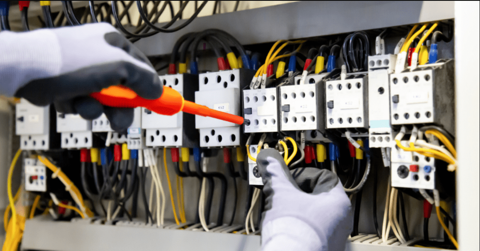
larger by longest dimension, the orange screwdriver at pixel (161, 104) vs the terminal block at pixel (379, 100): the orange screwdriver
camera-to-terminal block at pixel (379, 100) distance: 71.0 centimeters
the orange screwdriver at pixel (161, 104)_width: 2.6 centimeters
